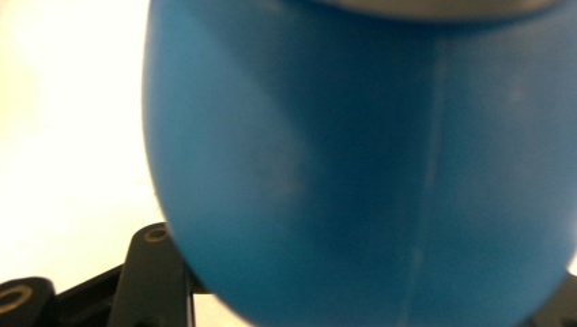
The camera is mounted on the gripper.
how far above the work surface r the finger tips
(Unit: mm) 80
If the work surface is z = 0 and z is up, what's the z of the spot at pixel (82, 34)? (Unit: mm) 0
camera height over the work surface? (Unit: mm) 186
